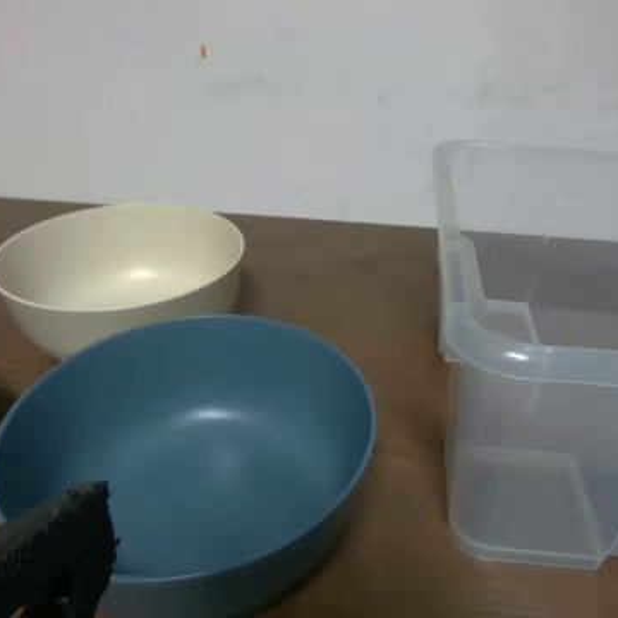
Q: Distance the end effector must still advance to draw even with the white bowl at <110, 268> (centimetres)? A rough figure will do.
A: Something like 35 centimetres.
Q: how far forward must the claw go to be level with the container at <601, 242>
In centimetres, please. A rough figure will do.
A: About 33 centimetres, forward only.
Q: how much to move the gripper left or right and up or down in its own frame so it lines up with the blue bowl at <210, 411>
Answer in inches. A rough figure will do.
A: The in-plane displacement from the gripper axis to the blue bowl at <210, 411> amounts to 4 inches to the left and 5 inches down.
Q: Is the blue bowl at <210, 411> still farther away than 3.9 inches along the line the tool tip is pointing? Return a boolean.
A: true
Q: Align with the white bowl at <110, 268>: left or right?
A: Left for the white bowl at <110, 268>.
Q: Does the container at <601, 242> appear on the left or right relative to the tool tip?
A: The container at <601, 242>? right.
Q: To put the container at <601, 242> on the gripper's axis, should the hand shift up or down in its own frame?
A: To aim directly at the container at <601, 242>, the end effector must shift, in its own frame, down.
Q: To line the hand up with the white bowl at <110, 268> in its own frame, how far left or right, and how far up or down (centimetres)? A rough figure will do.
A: Move the gripper 21 centimetres to the left and 10 centimetres down.
